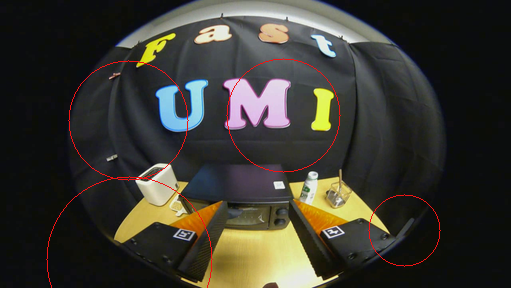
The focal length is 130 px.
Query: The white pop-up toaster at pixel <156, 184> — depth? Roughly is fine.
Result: 42 cm
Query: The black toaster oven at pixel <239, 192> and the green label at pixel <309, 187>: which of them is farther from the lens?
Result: the green label
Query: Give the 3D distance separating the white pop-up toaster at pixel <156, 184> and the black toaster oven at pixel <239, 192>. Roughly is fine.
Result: 41 cm
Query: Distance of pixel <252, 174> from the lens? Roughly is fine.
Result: 41 cm
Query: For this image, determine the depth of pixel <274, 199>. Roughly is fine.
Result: 30 cm
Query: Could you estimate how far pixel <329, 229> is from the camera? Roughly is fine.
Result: 7 cm
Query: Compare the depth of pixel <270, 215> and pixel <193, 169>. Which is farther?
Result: pixel <193, 169>
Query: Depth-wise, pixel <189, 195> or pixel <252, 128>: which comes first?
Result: pixel <189, 195>
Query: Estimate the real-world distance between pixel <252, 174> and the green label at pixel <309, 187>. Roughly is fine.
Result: 22 cm
